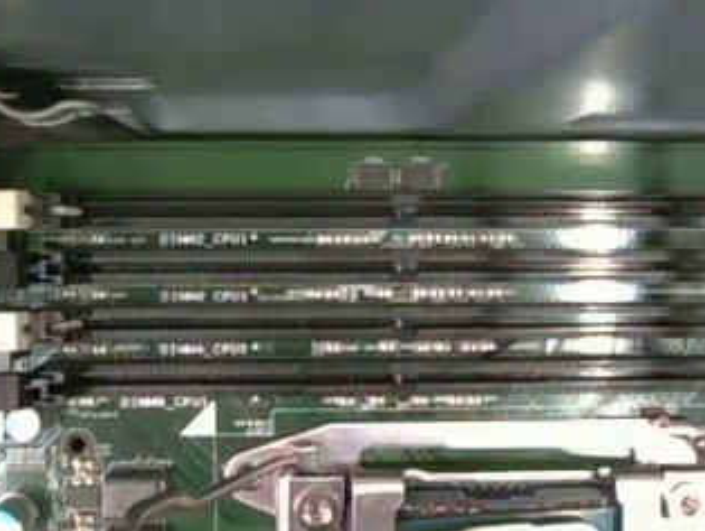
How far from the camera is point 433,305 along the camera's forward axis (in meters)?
0.168

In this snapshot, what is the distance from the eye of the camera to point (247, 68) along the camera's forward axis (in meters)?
0.125

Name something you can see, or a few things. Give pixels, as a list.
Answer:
- thin wire lever [171,498]

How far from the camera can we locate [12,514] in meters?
0.155

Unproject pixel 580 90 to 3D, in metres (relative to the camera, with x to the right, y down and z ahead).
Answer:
(0.033, -0.026, 0.134)

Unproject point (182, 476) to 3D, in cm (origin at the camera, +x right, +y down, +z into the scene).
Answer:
(-3.2, 4.0, 16.5)

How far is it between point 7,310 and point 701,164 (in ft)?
0.422

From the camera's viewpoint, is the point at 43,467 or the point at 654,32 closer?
the point at 654,32

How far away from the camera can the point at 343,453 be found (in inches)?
6.55

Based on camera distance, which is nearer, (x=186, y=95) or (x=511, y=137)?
(x=186, y=95)

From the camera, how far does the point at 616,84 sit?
0.129 metres

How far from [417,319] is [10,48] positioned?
0.088 metres

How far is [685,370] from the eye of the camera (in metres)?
0.173

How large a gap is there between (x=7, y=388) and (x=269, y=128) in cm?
6.6

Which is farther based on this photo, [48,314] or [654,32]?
[48,314]

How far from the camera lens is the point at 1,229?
5.70 inches

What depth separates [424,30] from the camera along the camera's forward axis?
101 millimetres

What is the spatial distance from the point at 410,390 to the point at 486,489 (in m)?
0.024
